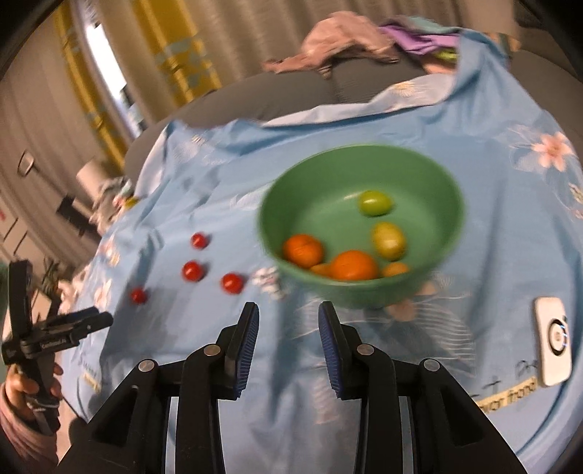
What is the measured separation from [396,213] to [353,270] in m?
0.124

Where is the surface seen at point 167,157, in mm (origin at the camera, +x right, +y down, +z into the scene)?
(-382, -287, 581)

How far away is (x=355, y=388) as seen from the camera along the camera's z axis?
64mm

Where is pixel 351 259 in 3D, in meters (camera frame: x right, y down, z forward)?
(0.056, 0.009, 0.199)

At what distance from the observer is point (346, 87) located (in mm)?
461

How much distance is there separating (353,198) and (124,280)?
1.492 ft

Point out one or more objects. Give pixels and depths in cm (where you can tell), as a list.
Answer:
- small orange fruits (395, 269)
- green bowl (364, 218): 27.6 cm

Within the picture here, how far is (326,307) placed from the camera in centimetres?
11.2

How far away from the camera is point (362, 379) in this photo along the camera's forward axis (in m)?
0.067

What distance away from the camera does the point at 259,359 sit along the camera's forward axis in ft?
0.553

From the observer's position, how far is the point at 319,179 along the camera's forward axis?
285 millimetres

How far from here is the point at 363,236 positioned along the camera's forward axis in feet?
0.852

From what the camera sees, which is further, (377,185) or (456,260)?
(377,185)

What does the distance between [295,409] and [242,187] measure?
38.7 cm

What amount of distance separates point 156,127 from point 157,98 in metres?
0.410

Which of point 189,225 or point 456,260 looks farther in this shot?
point 189,225

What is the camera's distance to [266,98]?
19.86 inches

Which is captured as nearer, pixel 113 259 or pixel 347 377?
pixel 347 377
